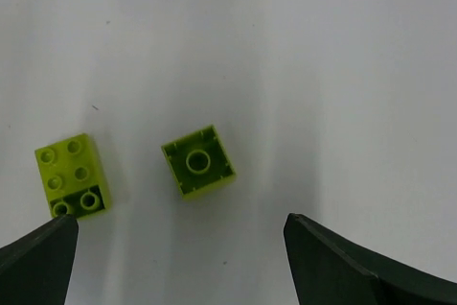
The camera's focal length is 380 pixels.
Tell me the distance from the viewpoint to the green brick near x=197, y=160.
Somewhere near 0.21 metres.
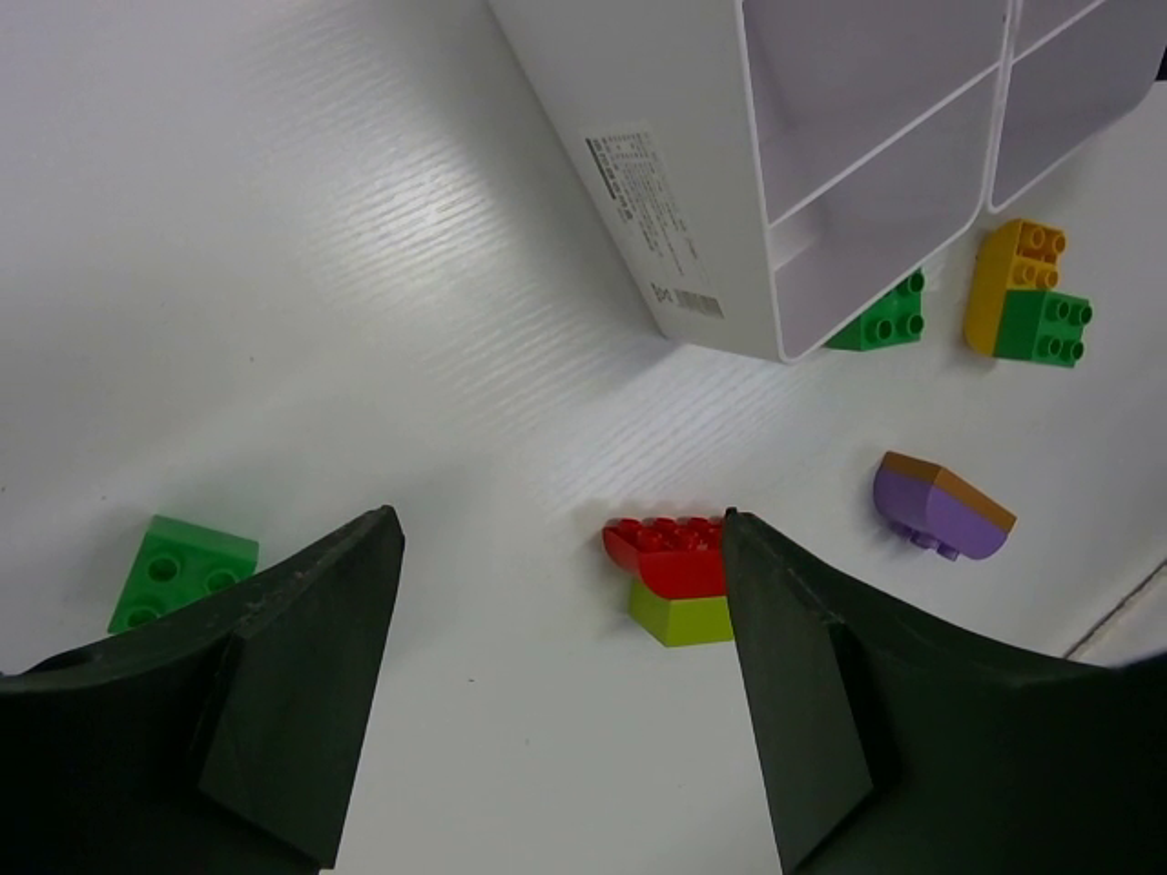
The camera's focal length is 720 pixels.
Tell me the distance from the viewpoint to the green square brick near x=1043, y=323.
Somewhere near 0.31 metres.
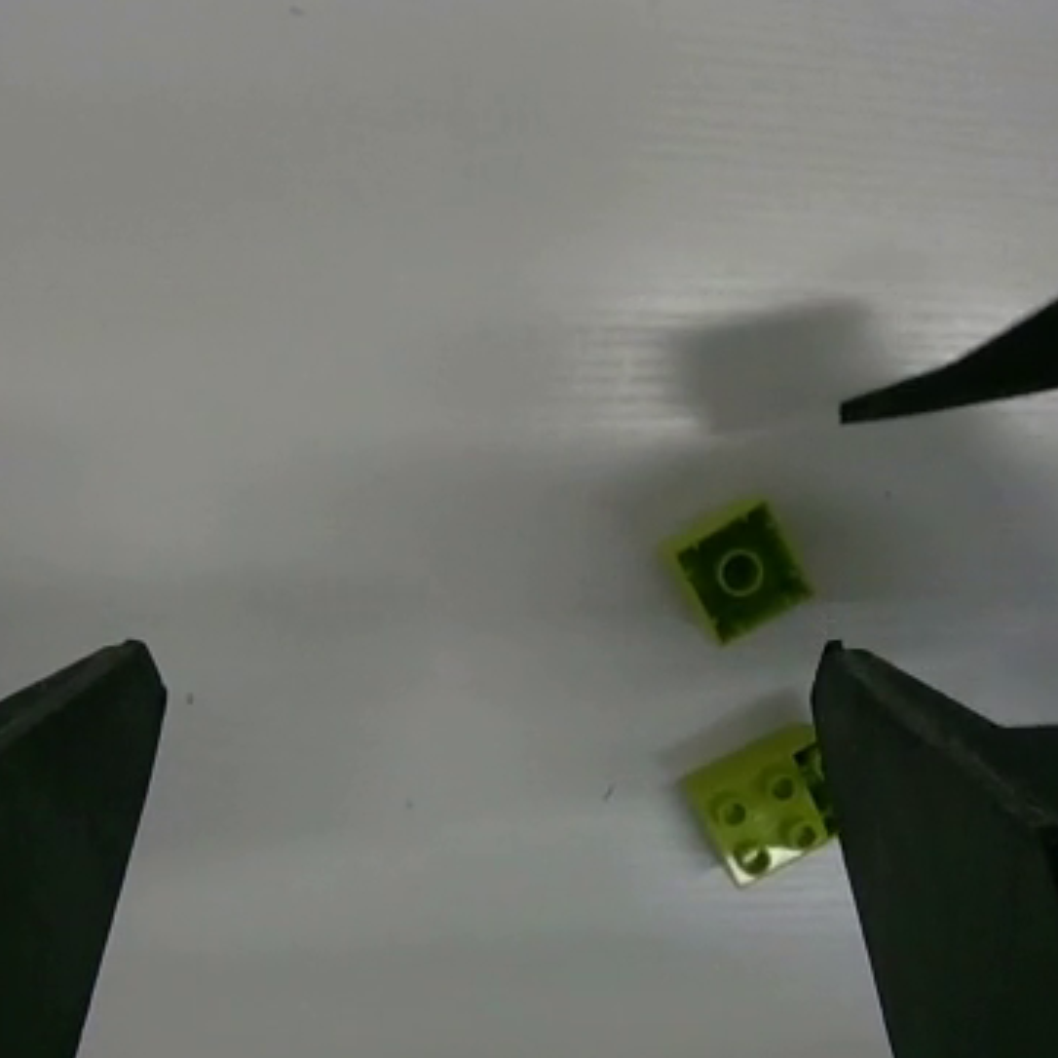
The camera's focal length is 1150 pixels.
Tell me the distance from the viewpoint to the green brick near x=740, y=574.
Somewhere near 0.33 metres.
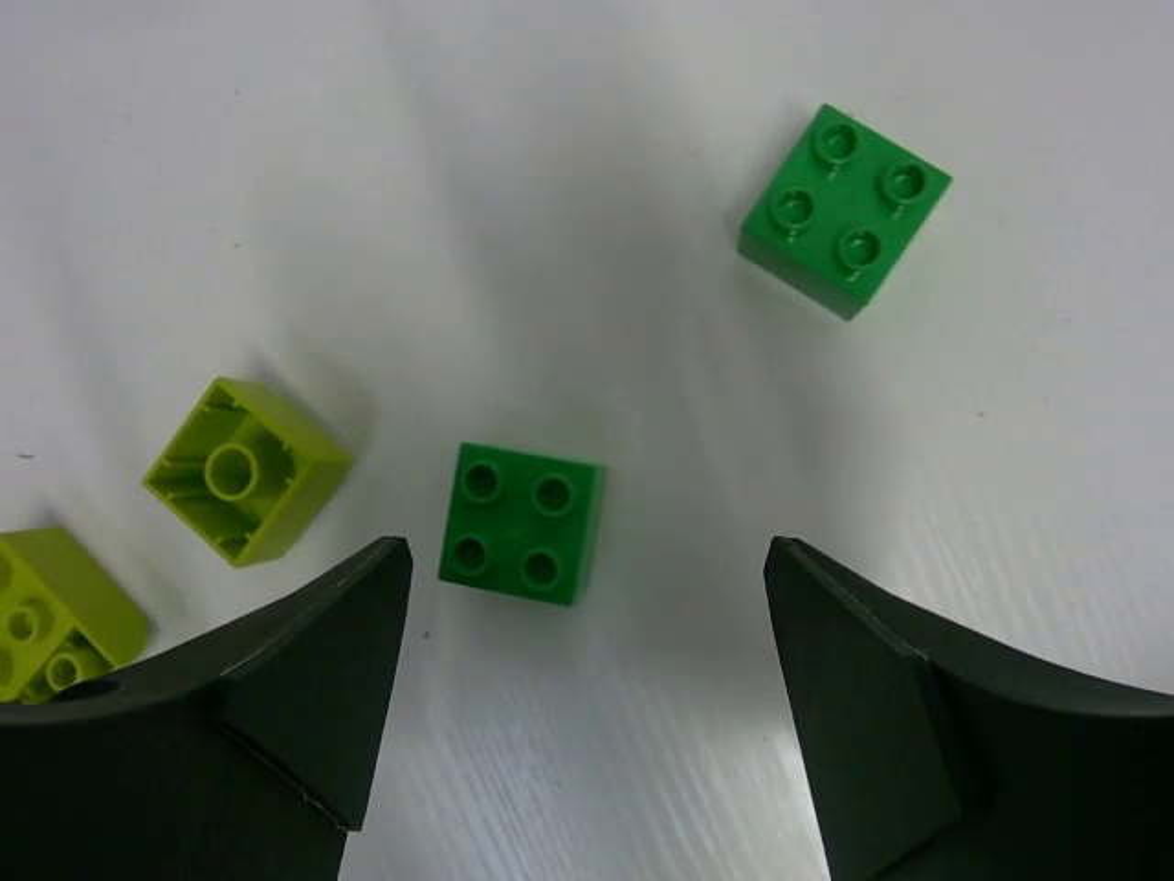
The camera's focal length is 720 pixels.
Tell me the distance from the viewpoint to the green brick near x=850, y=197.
Somewhere near 0.15 metres.
